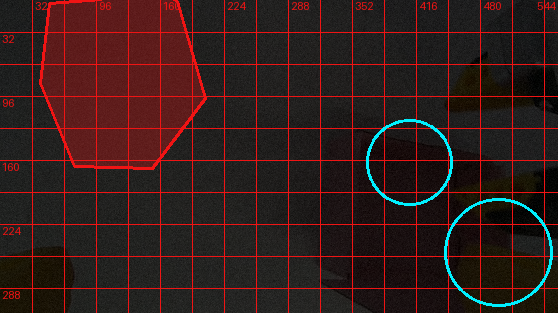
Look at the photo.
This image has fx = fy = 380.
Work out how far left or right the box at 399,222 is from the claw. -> right 126 mm
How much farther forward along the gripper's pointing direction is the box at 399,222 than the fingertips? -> approx. 195 mm
